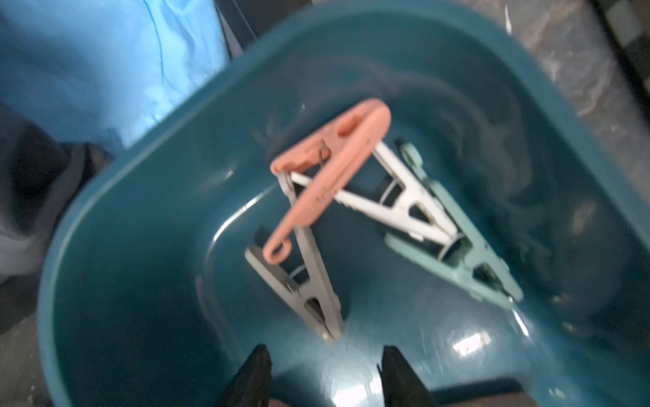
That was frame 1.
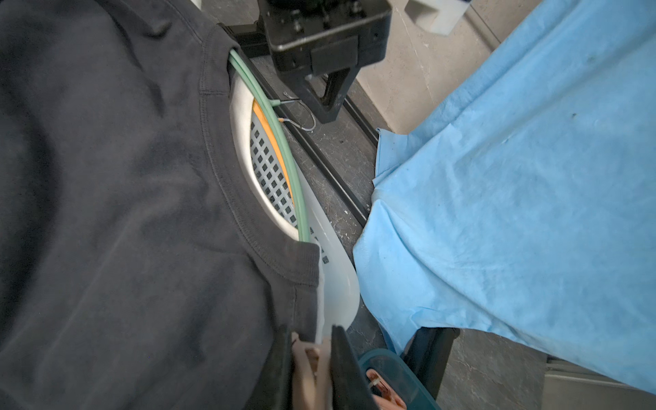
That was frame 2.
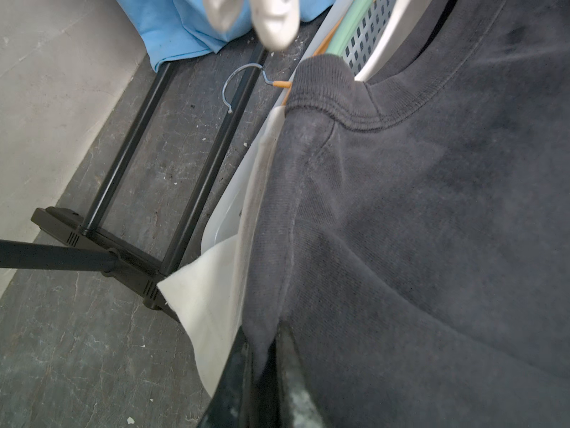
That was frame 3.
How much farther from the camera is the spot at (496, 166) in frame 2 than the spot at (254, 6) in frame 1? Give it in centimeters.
18.8
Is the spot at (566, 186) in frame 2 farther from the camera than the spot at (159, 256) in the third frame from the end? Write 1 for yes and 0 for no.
1
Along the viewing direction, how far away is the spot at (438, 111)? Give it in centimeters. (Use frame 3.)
13.7
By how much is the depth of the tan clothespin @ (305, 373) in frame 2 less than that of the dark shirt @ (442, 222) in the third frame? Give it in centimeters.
4.2
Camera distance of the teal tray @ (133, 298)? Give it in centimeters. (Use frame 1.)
10.4
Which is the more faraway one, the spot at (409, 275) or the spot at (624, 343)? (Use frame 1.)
spot at (409, 275)
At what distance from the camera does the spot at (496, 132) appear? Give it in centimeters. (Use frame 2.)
31.0
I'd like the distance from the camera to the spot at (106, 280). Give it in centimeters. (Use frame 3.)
31.9
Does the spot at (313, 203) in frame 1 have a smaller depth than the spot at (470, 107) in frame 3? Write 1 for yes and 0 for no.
1
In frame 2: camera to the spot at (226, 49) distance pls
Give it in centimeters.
19.0
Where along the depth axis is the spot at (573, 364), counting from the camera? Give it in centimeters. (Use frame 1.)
10.8
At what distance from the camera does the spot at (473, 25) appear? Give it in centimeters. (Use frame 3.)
14.8
